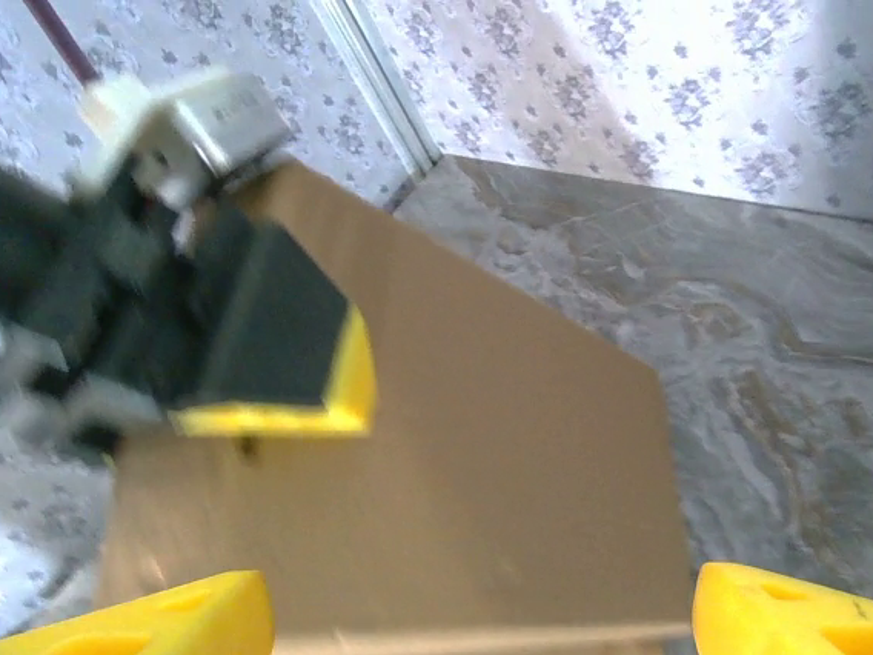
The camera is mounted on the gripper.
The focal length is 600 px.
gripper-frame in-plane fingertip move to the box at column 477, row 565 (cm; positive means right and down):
(-0.1, 8.8)
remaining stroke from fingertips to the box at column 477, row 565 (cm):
10.0
